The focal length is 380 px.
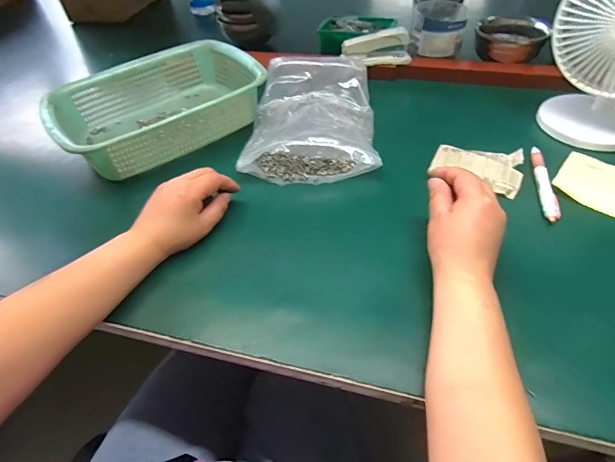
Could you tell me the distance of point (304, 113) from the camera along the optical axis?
1.880ft

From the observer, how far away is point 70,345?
1.120ft

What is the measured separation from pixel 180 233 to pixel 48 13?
145.2 cm

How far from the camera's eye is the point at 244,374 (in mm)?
547

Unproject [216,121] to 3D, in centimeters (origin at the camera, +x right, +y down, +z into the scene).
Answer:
(-13.1, -15.7, 54.7)

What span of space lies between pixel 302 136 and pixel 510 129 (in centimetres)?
44.6

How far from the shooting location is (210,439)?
49.2 centimetres

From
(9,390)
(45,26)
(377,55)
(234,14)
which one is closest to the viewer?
(9,390)

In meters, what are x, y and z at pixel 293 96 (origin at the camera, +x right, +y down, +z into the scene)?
(-0.022, -0.222, 0.627)

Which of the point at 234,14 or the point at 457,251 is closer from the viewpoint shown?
the point at 457,251

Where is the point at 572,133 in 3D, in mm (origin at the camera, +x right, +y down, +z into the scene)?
(386, -141, 553)

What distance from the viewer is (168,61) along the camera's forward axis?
66.2 centimetres

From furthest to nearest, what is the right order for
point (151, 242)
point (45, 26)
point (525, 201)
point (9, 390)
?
1. point (45, 26)
2. point (525, 201)
3. point (151, 242)
4. point (9, 390)

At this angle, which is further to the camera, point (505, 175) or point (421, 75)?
point (421, 75)

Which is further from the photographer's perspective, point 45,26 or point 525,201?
point 45,26

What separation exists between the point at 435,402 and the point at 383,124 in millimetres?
570

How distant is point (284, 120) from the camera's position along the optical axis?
562mm

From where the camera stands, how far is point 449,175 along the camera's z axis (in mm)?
380

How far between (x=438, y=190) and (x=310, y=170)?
195 mm

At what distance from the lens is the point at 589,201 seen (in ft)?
1.510

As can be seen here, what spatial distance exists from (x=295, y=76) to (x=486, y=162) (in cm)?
32.3

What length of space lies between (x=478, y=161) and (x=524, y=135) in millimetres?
284

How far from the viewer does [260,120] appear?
1.952 ft
